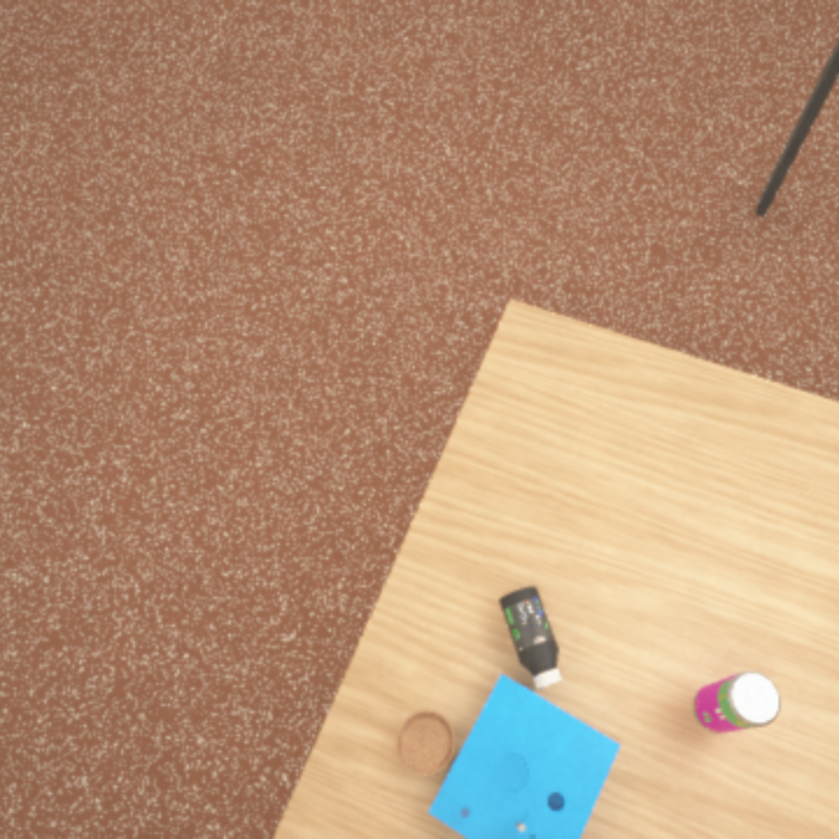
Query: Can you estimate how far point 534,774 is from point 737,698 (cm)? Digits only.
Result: 23.4
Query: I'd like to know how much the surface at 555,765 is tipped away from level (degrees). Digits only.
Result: 0
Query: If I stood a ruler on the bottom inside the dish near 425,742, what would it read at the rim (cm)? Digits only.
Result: 1.0
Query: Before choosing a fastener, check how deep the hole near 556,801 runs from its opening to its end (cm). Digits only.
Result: 2.0
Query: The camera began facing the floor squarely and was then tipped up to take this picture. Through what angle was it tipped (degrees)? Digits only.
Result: 27
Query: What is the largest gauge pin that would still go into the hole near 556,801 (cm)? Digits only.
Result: 1.9
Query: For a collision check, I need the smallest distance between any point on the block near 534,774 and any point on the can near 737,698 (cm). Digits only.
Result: 9.8
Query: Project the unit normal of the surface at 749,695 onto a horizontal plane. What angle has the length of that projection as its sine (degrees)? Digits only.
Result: 0
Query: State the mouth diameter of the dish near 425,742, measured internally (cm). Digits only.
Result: 6.2
